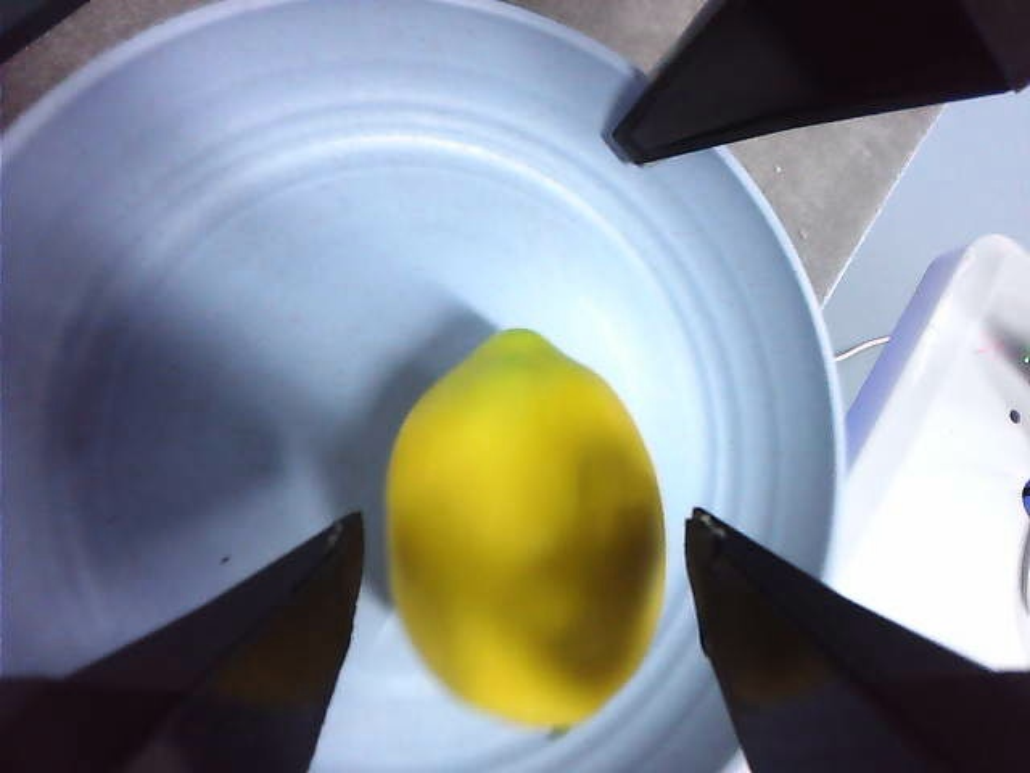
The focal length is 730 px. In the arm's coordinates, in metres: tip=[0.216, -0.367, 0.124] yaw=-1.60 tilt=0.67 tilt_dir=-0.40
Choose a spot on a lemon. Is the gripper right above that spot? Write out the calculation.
Lemon: pixel (523, 522)
Going straight down, the gripper lands at: (525, 535)
Offset right in the picture: about 0.000 m
Offset up in the picture: about 0.002 m
Picture right, in the arm's axes = (cos(yaw), sin(yaw)) = (cos(-1.60), sin(-1.60)) = (-0.029, -1.000)
Picture up, in the arm's axes = (-sin(yaw), cos(yaw)) = (1.000, -0.029)
Move = offset right * picture right + offset up * picture up = 0.000 * (-0.029, -1.000) + 0.002 * (1.000, -0.029) = (0.002, 0.000) m
Goal = tip + move = (0.216, -0.367) + (0.002, 0.000) = (0.218, -0.367) m
Length of the move = sqrt(0.002^2 + 0.000^2) = 0.002 m
Lined up (within 0.02 m)? 0.002 < 0.02, so yes
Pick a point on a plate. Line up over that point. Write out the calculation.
Plate: pixel (195, 322)
Going straight down, the gripper lands at: (525, 535)
Offset right in the picture: about -0.070 m
Offset up in the picture: about 0.057 m
Picture right, in the arm's axes = (cos(yaw), sin(yaw)) = (cos(-1.60), sin(-1.60)) = (-0.029, -1.000)
Picture up, in the arm's axes = (-sin(yaw), cos(yaw)) = (1.000, -0.029)
Move = offset right * picture right + offset up * picture up = -0.070 * (-0.029, -1.000) + 0.057 * (1.000, -0.029) = (0.059, 0.068) m
Goal = tip + move = (0.216, -0.367) + (0.059, 0.068) = (0.275, -0.299) m
Length of the move = sqrt(0.059^2 + 0.068^2) = 0.090 m
Lined up before the move (within 0.02 m)? 0.090 >= 0.02, so no
